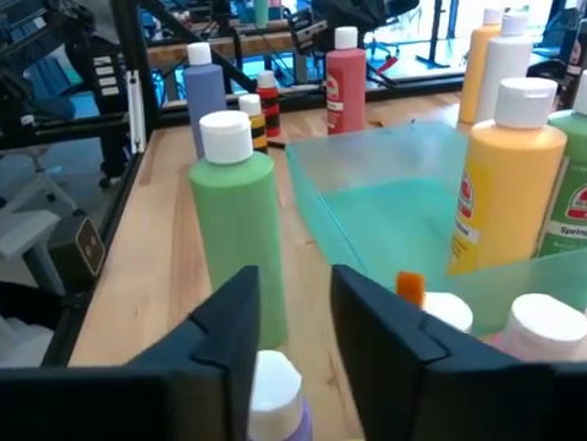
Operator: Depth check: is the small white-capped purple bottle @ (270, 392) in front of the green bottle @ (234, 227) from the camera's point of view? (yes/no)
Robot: Yes.
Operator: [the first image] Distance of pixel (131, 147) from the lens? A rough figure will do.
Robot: It's roughly 69 centimetres from the lens.
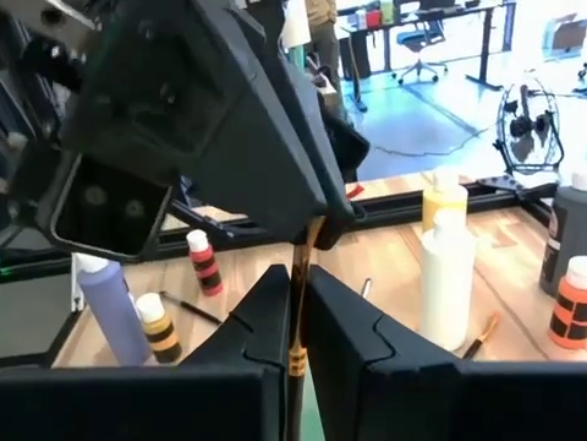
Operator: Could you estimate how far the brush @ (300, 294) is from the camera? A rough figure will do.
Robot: About 10 centimetres.
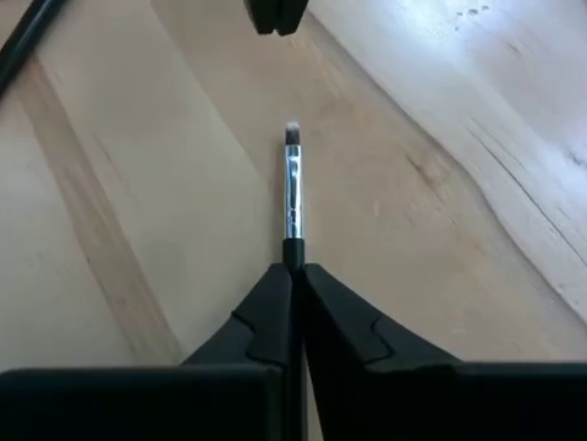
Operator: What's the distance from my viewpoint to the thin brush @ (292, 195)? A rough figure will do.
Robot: I'd estimate 12 centimetres.
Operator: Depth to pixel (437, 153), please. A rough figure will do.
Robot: Pixel (437, 153) sits about 13 centimetres away.
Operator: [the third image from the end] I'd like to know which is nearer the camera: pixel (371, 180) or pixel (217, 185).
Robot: It looks like pixel (217, 185) is nearer.
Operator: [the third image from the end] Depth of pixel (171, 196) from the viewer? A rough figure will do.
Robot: Somewhere near 49 centimetres.
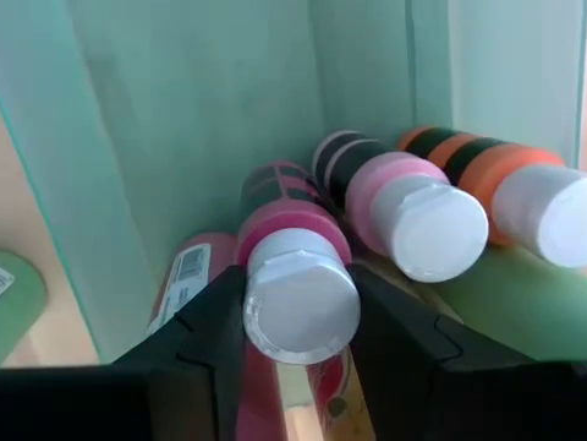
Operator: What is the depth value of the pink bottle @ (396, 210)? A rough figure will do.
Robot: Roughly 11 centimetres.
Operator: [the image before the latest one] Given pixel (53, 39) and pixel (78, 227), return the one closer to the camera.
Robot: Pixel (78, 227) is closer to the camera.
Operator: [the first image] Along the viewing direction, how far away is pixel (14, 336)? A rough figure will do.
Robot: Its depth is about 47 centimetres.
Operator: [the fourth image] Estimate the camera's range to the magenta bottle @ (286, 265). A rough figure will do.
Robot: Roughly 9 centimetres from the viewpoint.
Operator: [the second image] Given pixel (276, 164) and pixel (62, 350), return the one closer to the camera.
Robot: Looks like pixel (276, 164).
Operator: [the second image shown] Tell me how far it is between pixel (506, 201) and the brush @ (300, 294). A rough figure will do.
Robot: About 69 centimetres apart.
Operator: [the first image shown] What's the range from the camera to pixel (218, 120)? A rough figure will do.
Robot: The camera is 21 centimetres from pixel (218, 120).
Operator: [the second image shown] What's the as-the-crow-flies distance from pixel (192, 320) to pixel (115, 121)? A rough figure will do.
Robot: Close to 48 centimetres.
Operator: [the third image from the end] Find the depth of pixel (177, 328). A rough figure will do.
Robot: Around 54 centimetres.
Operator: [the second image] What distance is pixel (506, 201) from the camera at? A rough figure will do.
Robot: 69 centimetres, roughly.
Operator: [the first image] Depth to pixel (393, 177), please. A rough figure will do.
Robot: 49 centimetres, roughly.
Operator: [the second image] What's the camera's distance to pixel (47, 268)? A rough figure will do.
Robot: 70 centimetres.
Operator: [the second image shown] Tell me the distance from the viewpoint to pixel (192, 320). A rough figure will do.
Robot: Its depth is about 55 centimetres.
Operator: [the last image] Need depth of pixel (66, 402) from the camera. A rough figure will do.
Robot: Roughly 3 centimetres.
